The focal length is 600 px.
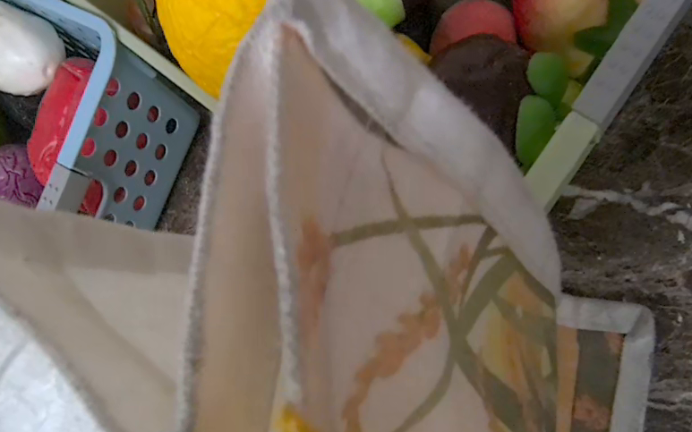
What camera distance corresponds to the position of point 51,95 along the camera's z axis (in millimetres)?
337

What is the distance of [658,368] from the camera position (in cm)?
24.5

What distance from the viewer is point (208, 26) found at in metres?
0.23

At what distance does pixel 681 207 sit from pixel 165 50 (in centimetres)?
25.7

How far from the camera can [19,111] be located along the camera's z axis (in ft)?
1.24

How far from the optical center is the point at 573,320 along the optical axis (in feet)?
0.85

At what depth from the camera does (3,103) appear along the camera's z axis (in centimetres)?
38.0

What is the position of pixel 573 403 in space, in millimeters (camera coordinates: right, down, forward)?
(98, 76, 250)

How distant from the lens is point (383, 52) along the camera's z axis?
0.377 feet

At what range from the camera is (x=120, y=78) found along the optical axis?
11.99 inches

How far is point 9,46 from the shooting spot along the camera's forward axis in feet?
1.12

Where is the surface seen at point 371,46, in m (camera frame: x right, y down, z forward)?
(0.005, -0.027, 0.112)

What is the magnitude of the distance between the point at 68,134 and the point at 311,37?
25.7 centimetres

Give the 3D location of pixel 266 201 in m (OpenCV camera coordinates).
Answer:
(-0.013, -0.002, 0.099)
